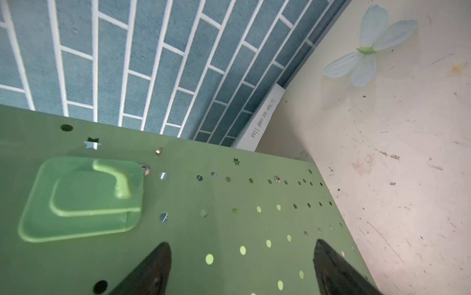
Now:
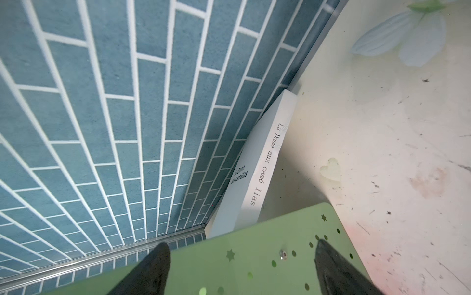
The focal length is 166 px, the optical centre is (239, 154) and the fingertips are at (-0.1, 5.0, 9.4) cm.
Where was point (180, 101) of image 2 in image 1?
[187, 90]
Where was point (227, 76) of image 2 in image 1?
[228, 77]
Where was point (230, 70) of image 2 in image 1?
[232, 73]
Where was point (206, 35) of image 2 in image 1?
[218, 41]
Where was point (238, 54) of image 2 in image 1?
[240, 61]
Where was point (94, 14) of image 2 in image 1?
[140, 7]
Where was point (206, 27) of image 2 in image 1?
[219, 35]
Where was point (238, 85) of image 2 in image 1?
[236, 87]
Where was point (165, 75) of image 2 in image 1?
[181, 65]
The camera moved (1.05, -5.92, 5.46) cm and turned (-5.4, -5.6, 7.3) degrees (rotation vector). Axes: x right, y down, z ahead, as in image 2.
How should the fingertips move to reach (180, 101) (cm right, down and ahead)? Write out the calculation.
In image 1: (187, 90)
Lens distortion: small, but non-square pixels can throw off triangulation
Depth by eye ≈ 28.4 cm
Right of the camera ≈ -10.0 cm
Down from the camera ≈ -8.5 cm
From the fingertips = (right, down, depth) - fingertips = (-10.0, -8.5, 28.4) - (-0.1, 5.0, 9.4) = (-9.9, -13.5, 19.0) cm
If I closed now, would that point be between the fingertips? no
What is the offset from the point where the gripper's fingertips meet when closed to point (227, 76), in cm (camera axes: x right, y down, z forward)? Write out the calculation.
In image 1: (228, 77)
Lens distortion: small
Without the rotation = (228, 77) rotated by (5.4, 5.6, -7.3) degrees = (233, 59)
Parallax in y = 59 - 76 = -17 px
Pixels from centre = 59 - 154 = -95 px
Depth = (focal length · move down - pixels from centre · move ahead) / parallax = (166 · (-5.92) - (-95) · 5.46) / (-17) = (-982.72 - (-518.7)) / (-17) = -464.02 / (-17) = 27.3 cm
Right of the camera ≈ -2.0 cm
Down from the camera ≈ -11.9 cm
From the fingertips = (right, down, depth) - fingertips = (-2.0, -11.9, 27.3) - (-0.1, 5.0, 9.4) = (-1.9, -16.9, 17.9) cm
If I closed now, would that point be between the fingertips? no
